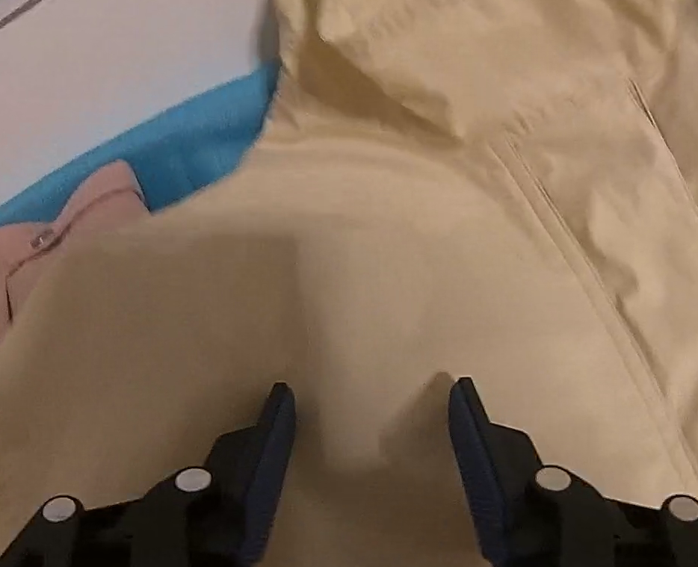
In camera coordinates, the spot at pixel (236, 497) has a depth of 0.076 meters.
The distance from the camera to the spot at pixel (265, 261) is 0.153 meters.
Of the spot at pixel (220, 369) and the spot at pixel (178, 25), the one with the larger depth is the spot at pixel (178, 25).
